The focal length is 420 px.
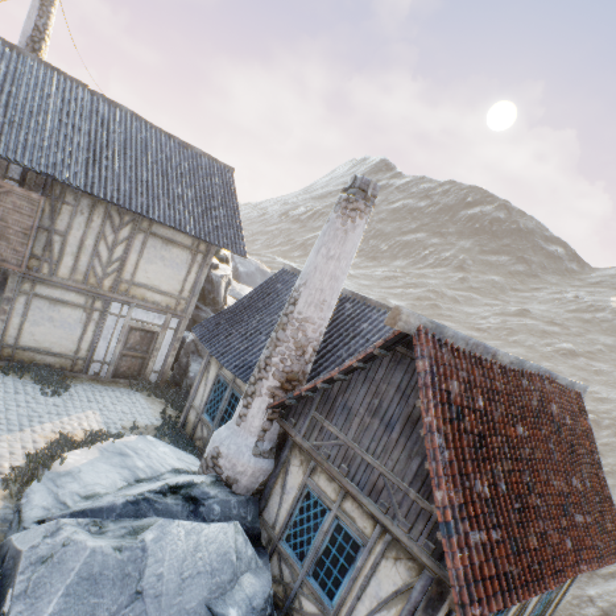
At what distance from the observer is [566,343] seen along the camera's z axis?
61739mm

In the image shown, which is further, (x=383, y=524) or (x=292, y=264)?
(x=292, y=264)

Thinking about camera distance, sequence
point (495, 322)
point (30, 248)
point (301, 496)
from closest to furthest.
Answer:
point (301, 496) → point (30, 248) → point (495, 322)

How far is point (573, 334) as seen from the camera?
65.9 metres

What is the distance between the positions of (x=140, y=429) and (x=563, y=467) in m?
10.6

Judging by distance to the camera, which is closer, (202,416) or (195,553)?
(195,553)

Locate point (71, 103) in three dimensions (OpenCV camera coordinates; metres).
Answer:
(-7.30, -6.24, 12.89)

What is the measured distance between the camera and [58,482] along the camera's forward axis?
7.63 metres

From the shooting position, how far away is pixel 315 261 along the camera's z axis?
8475mm

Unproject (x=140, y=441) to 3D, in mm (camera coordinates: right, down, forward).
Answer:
(-4503, 3577, 10601)

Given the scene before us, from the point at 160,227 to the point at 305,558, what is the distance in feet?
35.3

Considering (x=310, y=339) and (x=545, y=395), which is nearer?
(x=310, y=339)

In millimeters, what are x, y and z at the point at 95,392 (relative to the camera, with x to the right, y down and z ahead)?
(-6922, 2749, 12849)

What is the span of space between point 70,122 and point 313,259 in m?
9.39

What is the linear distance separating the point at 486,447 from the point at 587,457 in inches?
199

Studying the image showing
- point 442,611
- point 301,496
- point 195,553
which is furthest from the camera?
point 301,496

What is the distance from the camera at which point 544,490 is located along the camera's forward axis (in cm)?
788

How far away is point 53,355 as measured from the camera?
41.8 ft

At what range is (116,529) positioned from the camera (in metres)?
5.95

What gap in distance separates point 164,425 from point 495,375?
935 centimetres

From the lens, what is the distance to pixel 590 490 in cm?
961

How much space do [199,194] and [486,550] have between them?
13.6 meters

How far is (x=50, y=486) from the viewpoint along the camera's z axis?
745 cm
